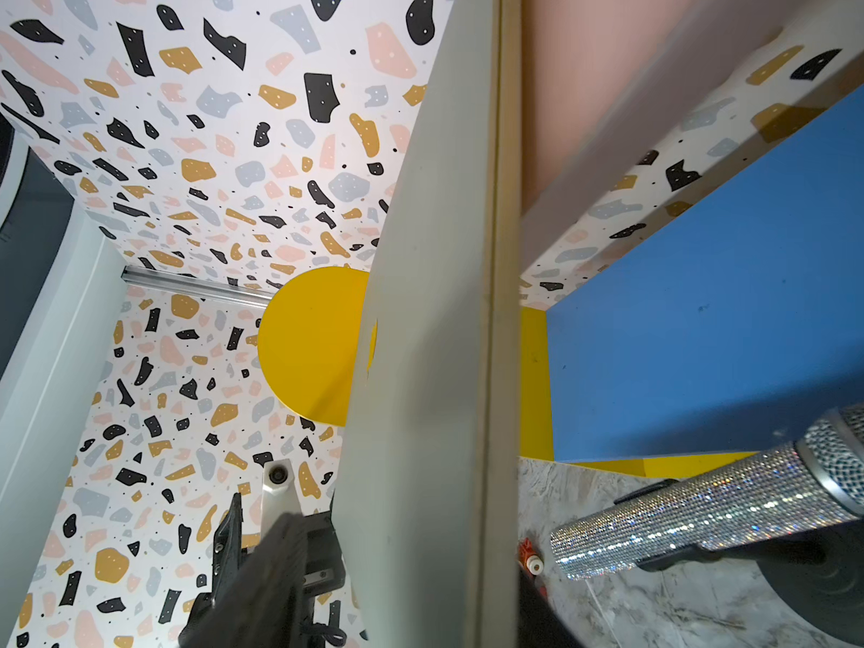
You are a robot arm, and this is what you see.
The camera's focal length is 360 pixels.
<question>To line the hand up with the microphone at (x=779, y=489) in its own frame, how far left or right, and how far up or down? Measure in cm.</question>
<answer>Shift 22cm right and 8cm down.</answer>
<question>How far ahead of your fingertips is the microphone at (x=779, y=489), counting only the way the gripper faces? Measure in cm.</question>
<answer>It's 8cm.</answer>
